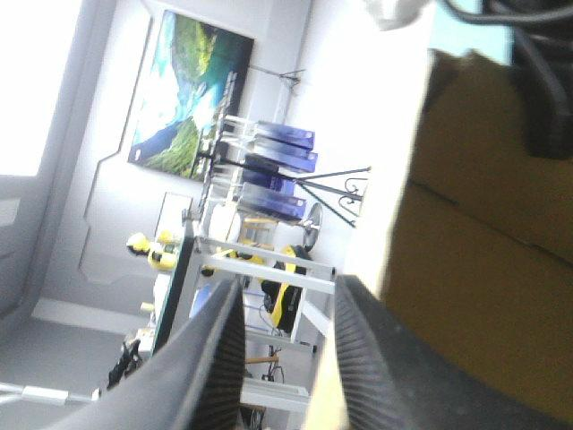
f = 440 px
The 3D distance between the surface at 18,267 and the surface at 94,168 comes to 1.555 meters.
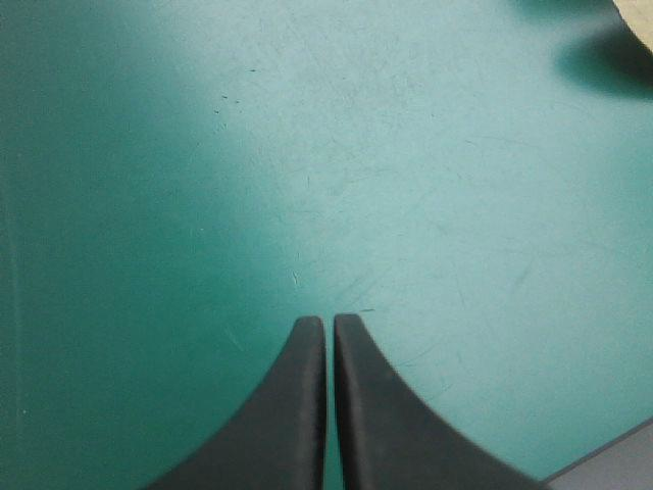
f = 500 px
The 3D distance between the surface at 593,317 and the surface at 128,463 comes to 0.293 meters.
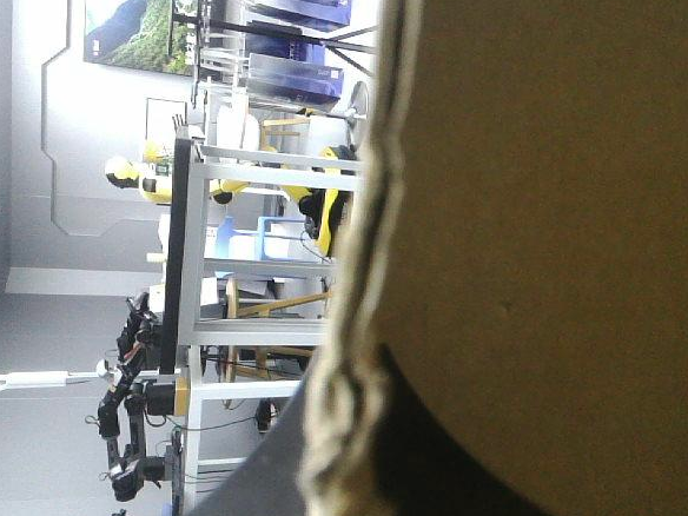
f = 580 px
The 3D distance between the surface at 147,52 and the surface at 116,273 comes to 2.253 meters.
